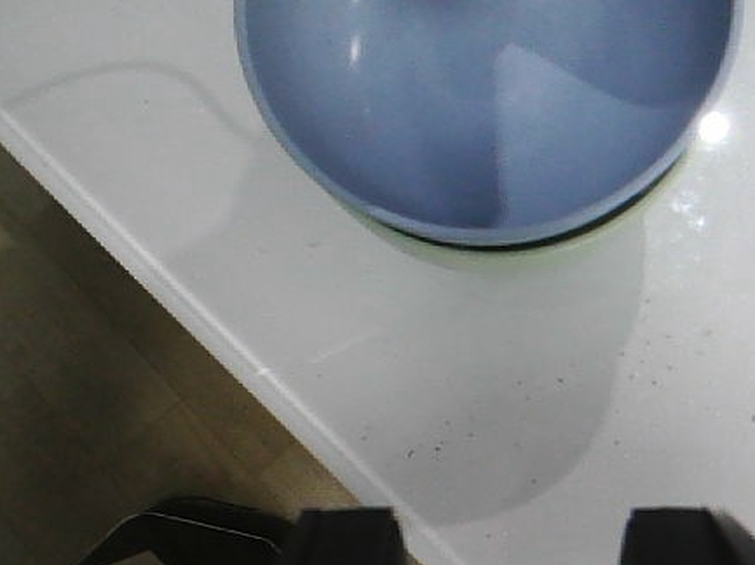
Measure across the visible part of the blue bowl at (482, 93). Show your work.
True size ~ 13.0 cm
Edges: (255, 95), (707, 95)
Size in the image = 707 - 255 = 452 px
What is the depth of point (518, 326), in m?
0.31
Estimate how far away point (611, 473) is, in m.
0.29
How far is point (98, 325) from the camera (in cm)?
122.4
